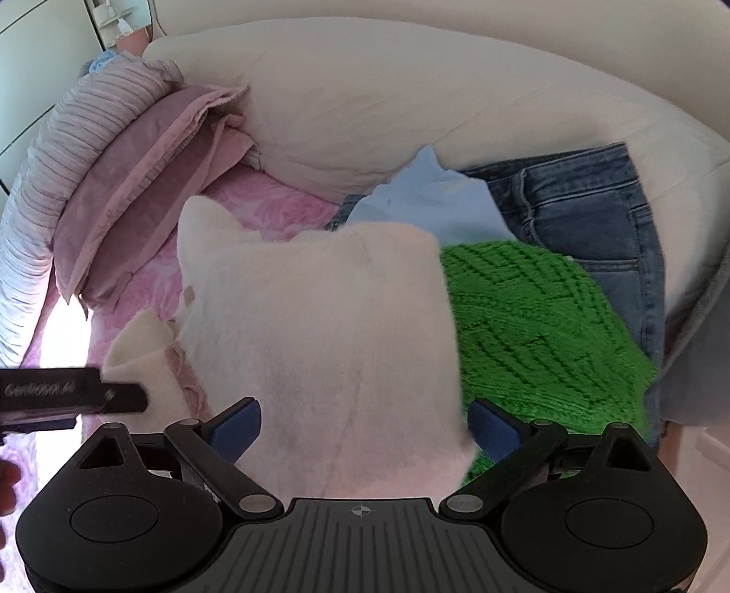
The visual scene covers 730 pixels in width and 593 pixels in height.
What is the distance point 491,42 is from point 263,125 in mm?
399

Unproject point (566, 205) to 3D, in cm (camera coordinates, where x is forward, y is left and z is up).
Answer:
(27.3, -18.0, 8.4)

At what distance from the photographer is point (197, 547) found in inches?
1.59

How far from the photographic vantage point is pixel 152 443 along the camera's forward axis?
7.6cm

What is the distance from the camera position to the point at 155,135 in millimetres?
481

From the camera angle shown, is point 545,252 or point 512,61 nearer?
point 545,252

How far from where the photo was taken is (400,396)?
0.480 feet

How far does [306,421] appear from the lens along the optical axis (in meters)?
0.151

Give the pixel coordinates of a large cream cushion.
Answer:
(386, 94)

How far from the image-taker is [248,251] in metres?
0.190

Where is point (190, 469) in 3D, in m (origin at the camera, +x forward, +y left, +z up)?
(0.066, 0.040, -0.039)

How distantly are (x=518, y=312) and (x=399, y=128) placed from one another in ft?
0.947

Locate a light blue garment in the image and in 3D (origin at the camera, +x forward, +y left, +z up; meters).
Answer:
(433,203), at (0.318, -0.064, 0.088)

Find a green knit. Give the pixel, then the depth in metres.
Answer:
(542, 321), 0.208 metres

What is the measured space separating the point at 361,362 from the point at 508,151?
292 mm

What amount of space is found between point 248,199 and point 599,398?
0.615m

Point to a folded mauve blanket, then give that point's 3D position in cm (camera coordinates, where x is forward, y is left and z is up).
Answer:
(140, 188), at (50.6, 39.1, 19.4)

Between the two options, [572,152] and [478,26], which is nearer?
[572,152]

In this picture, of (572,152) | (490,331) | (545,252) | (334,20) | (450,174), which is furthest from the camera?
(334,20)

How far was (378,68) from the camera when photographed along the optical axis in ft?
1.271

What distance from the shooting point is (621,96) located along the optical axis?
0.820ft

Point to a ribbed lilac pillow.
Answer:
(40, 203)
